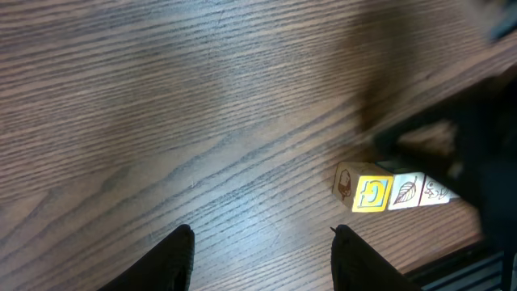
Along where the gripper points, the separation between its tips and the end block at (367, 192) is 0.088 m.
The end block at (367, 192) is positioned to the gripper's right.
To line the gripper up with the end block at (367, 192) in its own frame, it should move 0.081 m right and 0.044 m down.
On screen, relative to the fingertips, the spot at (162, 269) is lower.
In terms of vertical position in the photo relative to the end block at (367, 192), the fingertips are further down.
